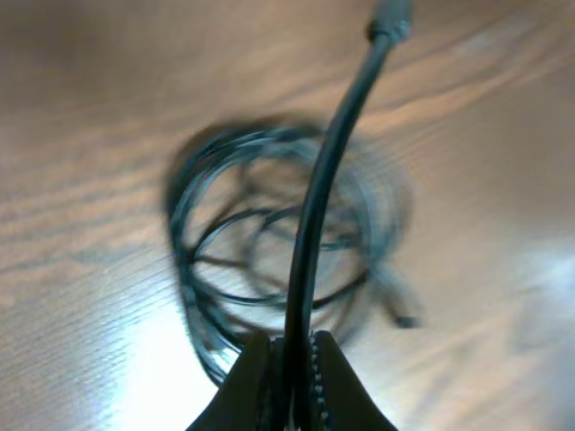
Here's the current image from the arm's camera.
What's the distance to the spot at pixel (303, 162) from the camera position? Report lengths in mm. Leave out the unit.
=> 259
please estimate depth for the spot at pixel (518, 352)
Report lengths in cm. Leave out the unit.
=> 34.0
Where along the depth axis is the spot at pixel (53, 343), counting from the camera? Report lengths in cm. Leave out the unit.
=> 21.2
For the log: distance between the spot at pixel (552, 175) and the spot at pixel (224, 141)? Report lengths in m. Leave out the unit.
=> 0.297
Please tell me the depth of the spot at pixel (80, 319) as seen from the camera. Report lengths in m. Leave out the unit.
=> 0.217
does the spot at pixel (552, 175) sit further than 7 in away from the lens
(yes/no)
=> yes
